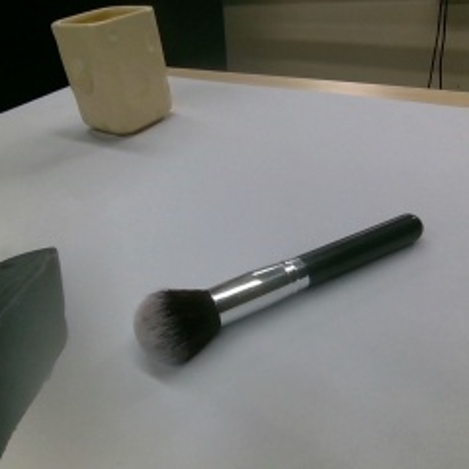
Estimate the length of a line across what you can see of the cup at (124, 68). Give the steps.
Actual size ≈ 9.6 cm
Edge pixels: (69, 82), (162, 59)
Size in pixels = √((162 − 69)² + (82 − 59)²) = 96 px
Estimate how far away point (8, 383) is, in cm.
6.8
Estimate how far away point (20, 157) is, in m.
0.430
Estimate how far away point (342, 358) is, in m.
0.187
